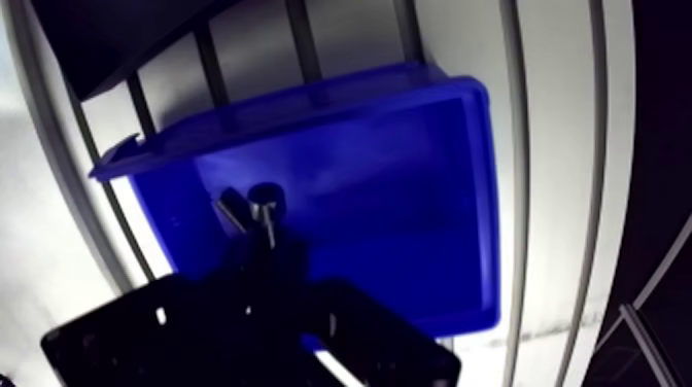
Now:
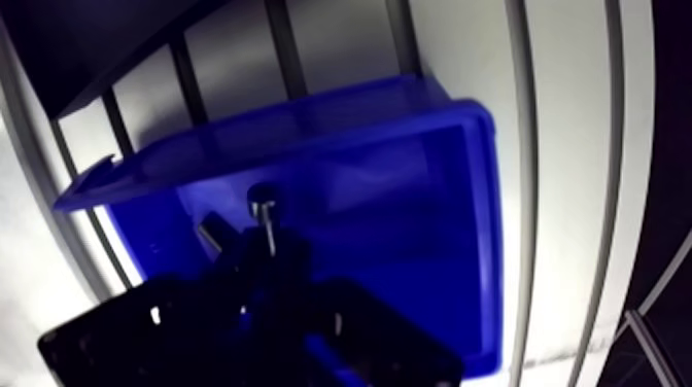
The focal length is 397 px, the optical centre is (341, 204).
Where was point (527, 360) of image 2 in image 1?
[523, 333]
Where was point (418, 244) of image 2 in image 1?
[421, 216]
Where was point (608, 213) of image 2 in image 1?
[595, 191]
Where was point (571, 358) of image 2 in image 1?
[564, 332]
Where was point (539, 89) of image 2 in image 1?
[529, 75]
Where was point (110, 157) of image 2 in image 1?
[134, 136]
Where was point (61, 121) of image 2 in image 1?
[83, 104]
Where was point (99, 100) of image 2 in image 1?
[123, 83]
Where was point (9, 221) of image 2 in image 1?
[27, 202]
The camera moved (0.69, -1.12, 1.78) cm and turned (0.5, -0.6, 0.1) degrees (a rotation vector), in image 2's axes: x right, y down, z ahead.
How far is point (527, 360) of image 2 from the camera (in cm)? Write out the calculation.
In image 1: (523, 333)
Lens distortion: too large to triangulate
Depth ≈ 23.1 cm
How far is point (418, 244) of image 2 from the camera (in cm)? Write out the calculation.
In image 1: (421, 216)
Lens distortion: small
With the camera's turn undone = (421, 216) rotated by (-0.5, 0.6, -0.1) degrees = (425, 219)
Disparity in y = 219 - 244 = -25 px
Pixels from centre = 219 - 204 = 15 px
Depth = (focal length * move down - pixels from centre * move ahead) / disparity = (397 * (-1.12) - 15 * 1.78) / (-25) = (-444.64 - 26.7) / (-25) = -471.34 / (-25) = 18.9 cm
